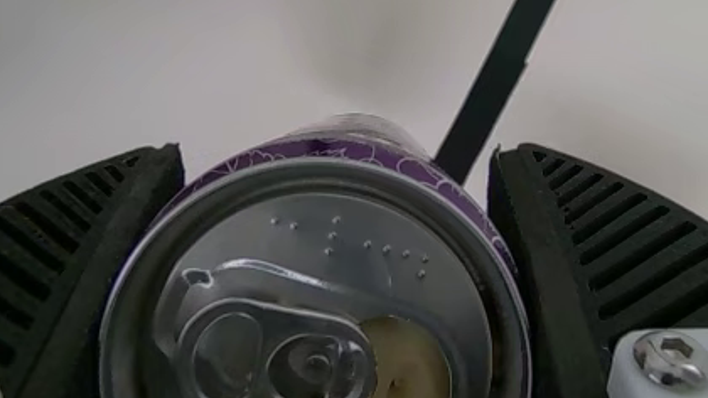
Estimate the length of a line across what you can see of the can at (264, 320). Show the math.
Physical span ≈ 5.3 cm
Edges: (103, 320), (525, 320)
Span in pixels = 525 - 103 = 422 px
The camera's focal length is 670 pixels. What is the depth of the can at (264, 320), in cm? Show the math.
Distance = focal length * physical span / span in pixels = 670 * 5.3 / 422 = 8.4 cm
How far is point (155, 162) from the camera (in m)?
0.110
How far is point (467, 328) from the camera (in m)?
0.085
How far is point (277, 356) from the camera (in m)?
0.080
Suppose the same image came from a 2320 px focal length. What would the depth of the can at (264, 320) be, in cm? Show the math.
Distance = focal length * physical span / span in pixels = 2320 * 5.3 / 422 = 29.1 cm
